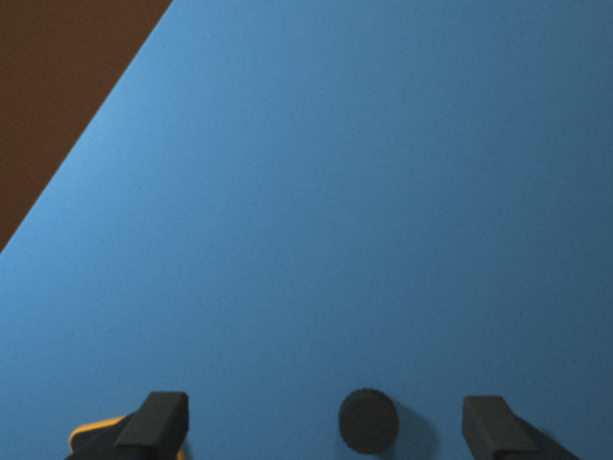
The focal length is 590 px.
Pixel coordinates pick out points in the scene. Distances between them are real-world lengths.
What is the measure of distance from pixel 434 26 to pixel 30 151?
88.1 centimetres

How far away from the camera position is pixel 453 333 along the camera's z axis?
1.323ft

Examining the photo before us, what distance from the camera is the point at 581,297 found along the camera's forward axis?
39.9 cm

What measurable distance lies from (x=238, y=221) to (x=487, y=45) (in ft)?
0.663

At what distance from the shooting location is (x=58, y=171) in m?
0.402

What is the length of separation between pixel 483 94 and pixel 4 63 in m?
0.940

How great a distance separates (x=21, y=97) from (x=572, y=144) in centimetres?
96.1

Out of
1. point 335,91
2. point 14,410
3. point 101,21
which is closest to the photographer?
point 335,91

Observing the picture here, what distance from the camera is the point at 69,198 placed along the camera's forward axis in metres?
0.403

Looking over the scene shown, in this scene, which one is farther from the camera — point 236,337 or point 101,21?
point 101,21

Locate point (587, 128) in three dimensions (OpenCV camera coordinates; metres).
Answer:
(0.186, -0.067, 0.389)

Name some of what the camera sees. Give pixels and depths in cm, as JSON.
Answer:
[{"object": "cap", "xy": [368, 421], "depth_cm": 39.3}]

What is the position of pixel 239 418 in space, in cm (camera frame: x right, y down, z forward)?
(-4.7, 13.3, 41.3)

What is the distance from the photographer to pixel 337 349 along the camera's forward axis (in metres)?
0.407

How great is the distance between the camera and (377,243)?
399 mm

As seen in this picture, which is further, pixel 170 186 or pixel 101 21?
pixel 101 21

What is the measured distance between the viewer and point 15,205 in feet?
3.484

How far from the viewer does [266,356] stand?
0.409 metres
